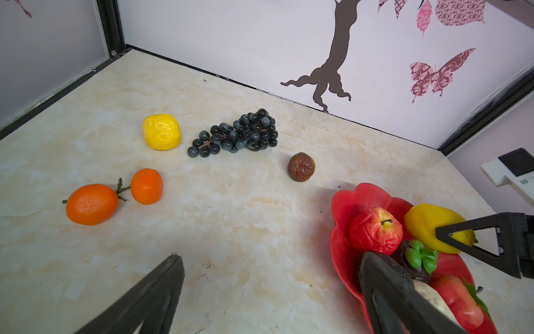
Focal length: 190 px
hey, could you tell me where the red apple is compared to the gripper's fingertips? i'd like x, y, z in cm, with the camera's axes being x right, y down, z forward. Answer: (15.5, 4.5, 17.7)
Please provide the camera-relative position of the smaller lemon as an (x, y, z) triple in cm, using the convention x right, y down, z forward. Answer: (-16.4, -3.6, 28.5)
